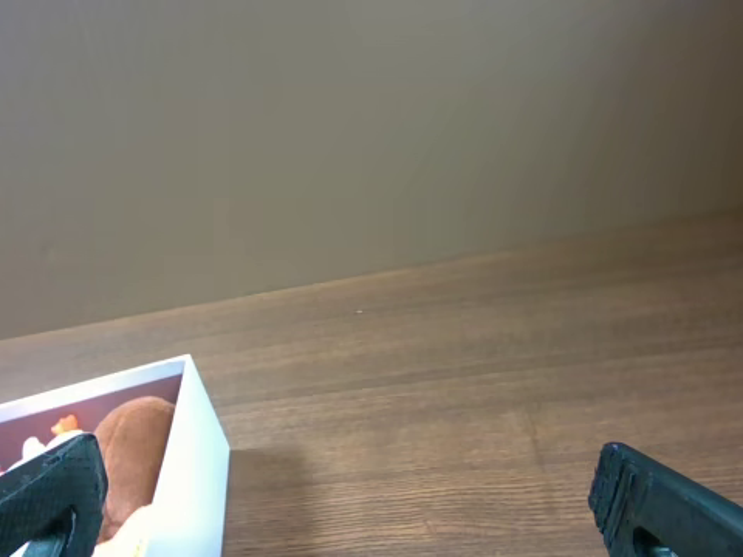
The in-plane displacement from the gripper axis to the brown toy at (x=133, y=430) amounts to 13.6 cm left and 13.9 cm down.
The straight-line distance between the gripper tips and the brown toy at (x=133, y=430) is 25.4 cm.
